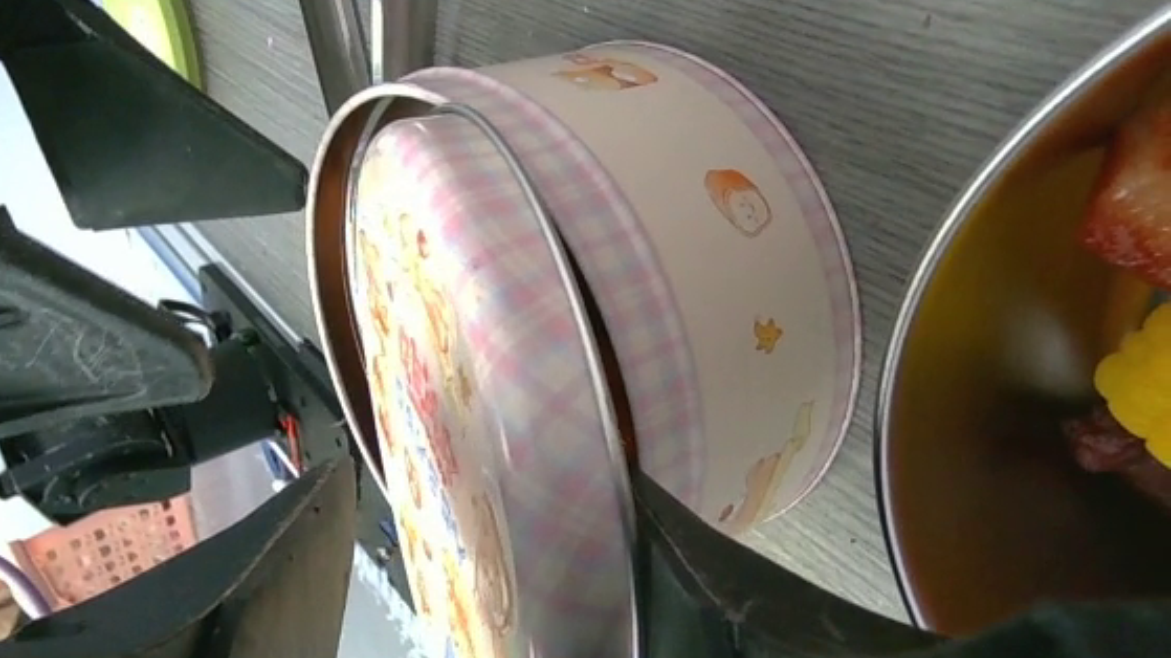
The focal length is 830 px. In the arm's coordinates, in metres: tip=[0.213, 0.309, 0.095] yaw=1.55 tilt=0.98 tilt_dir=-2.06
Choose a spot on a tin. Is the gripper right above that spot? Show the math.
Tin: pixel (690, 225)
Where the gripper would land: (477, 478)
Error right in the image ~ 0.006 m
Error up in the image ~ 0.041 m
Image right, in the arm's axes = (cos(yaw), sin(yaw)) = (cos(1.55), sin(1.55)) = (0.021, 1.000)
Image up, in the arm's axes = (-sin(yaw), cos(yaw)) = (-1.000, 0.021)
Move = error right * image right + error up * image up = 0.006 * (0.021, 1.000) + 0.041 * (-1.000, 0.021) = (-0.041, 0.007) m
Target = tip + move = (0.213, 0.309) + (-0.041, 0.007) = (0.172, 0.316) m
Distance to move = sqrt((-0.041)**2 + 0.007**2) = 0.042 m
Lined up (within 0.02 m)? 0.042 >= 0.02, so no
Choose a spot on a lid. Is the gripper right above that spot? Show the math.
Lid: pixel (436, 392)
Where the gripper would land: (477, 478)
Error right in the image ~ -0.011 m
Error up in the image ~ 0.014 m
Image right, in the arm's axes = (cos(yaw), sin(yaw)) = (cos(1.55), sin(1.55)) = (0.021, 1.000)
Image up, in the arm's axes = (-sin(yaw), cos(yaw)) = (-1.000, 0.021)
Move = error right * image right + error up * image up = -0.011 * (0.021, 1.000) + 0.014 * (-1.000, 0.021) = (-0.014, -0.011) m
Target = tip + move = (0.213, 0.309) + (-0.014, -0.011) = (0.199, 0.298) m
Distance to move = sqrt((-0.014)**2 + (-0.011)**2) = 0.018 m
Lined up (within 0.02 m)? 0.018 < 0.02, so yes
